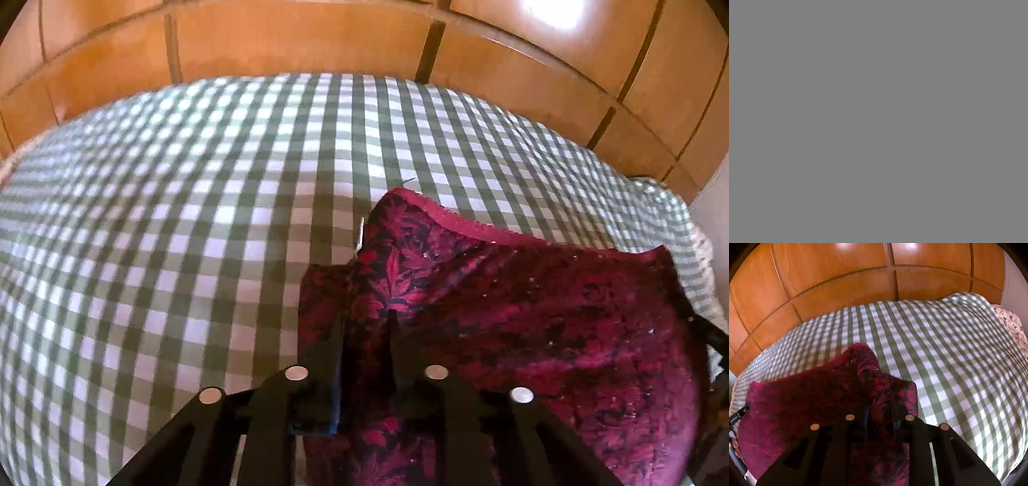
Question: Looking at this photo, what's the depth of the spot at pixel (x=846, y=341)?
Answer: Around 28.8 centimetres.

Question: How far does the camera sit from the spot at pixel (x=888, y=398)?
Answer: Around 10.3 centimetres.

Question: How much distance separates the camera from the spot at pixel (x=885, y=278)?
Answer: Around 31.5 centimetres.

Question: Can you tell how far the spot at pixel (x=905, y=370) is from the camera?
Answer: Around 21.2 centimetres.

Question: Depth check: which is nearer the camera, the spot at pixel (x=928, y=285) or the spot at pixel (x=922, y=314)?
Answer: The spot at pixel (x=922, y=314).

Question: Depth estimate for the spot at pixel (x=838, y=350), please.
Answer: Around 27.6 centimetres.

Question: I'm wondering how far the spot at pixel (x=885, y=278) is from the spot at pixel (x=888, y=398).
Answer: Around 41.1 centimetres.

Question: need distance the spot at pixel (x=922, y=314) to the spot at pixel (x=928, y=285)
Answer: Around 19.5 centimetres.

